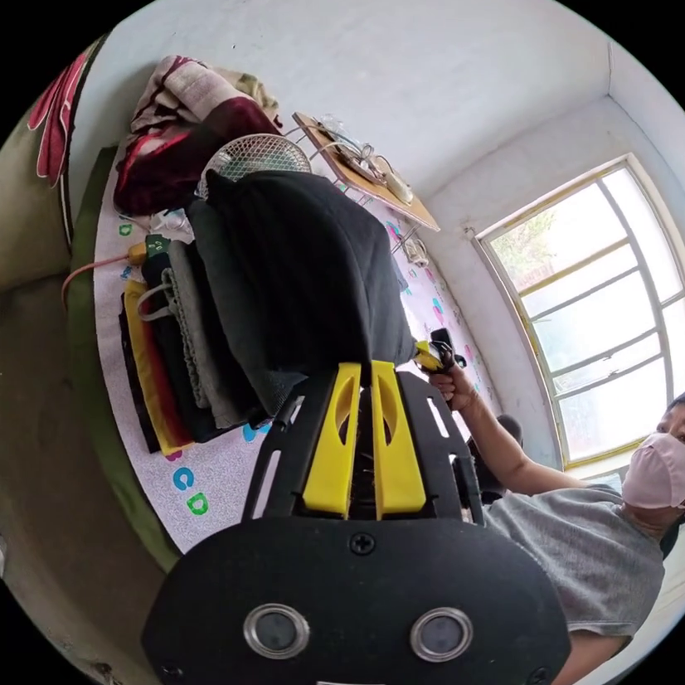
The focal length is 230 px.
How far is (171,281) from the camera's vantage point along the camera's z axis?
10.83 inches

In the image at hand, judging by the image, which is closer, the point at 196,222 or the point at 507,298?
the point at 196,222

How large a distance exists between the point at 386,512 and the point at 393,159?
187.5 cm

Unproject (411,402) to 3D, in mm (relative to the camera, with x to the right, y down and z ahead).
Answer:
(29, 25, 92)

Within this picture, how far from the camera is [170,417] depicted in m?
0.34

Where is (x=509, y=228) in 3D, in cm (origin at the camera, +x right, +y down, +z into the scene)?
(143.8, -104.8, 161.1)

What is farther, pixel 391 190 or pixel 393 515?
pixel 391 190

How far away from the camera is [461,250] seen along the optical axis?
6.095 ft

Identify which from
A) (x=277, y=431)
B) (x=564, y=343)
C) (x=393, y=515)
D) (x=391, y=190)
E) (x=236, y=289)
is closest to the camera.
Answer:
(x=393, y=515)

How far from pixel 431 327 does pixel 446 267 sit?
866 mm

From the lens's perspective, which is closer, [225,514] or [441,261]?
[225,514]

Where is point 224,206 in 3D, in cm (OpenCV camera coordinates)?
(-13.6, -15.8, 22.8)

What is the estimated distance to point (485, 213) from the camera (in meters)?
1.62

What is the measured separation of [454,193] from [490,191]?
0.33 meters

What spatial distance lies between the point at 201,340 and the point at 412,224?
238.0 centimetres

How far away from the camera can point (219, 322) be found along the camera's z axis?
26.5cm

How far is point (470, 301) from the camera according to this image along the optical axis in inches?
75.55

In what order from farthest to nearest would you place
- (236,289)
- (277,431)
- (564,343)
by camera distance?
(564,343) → (236,289) → (277,431)

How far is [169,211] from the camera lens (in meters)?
0.49

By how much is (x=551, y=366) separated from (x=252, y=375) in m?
2.50

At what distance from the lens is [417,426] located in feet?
0.27

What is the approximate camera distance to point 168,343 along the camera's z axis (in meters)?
0.27

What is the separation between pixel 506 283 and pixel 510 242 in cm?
38.0
